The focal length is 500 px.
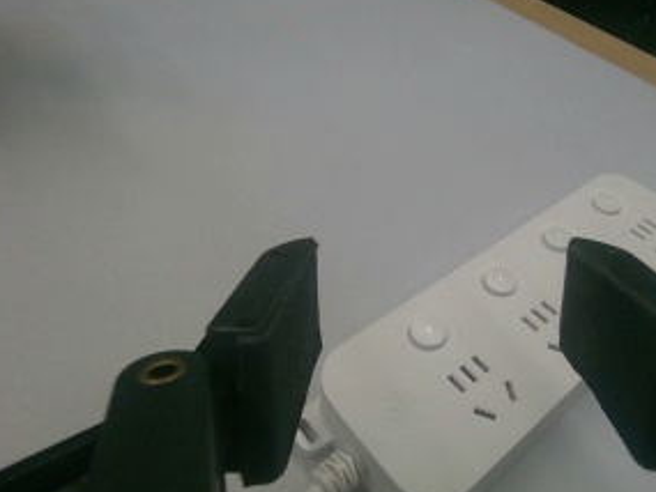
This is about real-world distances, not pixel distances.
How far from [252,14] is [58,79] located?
6.80 inches

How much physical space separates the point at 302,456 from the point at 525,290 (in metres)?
0.110

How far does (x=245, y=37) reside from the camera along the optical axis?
0.424 meters

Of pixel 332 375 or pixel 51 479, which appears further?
pixel 332 375

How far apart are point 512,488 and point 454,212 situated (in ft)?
0.490

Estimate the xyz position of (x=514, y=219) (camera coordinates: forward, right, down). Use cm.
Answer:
(27.6, 10.7, -1.5)

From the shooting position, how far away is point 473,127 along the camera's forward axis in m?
0.339

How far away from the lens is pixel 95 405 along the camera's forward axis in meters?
0.205

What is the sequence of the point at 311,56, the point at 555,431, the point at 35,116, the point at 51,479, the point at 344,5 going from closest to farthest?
the point at 51,479, the point at 555,431, the point at 35,116, the point at 311,56, the point at 344,5

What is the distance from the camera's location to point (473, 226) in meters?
0.272

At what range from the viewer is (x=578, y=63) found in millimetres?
406

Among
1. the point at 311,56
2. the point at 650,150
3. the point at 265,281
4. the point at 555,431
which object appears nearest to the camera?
the point at 265,281

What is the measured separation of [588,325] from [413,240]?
0.180m

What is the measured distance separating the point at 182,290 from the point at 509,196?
189mm

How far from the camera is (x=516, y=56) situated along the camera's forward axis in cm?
41.4

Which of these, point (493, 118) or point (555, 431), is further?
point (493, 118)

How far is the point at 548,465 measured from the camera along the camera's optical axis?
0.183 meters

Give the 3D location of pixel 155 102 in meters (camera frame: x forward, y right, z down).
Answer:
(0.354, -0.116, -0.098)

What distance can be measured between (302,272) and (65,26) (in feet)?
1.446

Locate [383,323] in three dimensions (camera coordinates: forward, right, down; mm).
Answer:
(192, 22, 30)

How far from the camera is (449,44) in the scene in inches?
16.76

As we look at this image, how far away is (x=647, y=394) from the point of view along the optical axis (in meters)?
0.069

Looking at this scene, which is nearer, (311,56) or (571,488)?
(571,488)
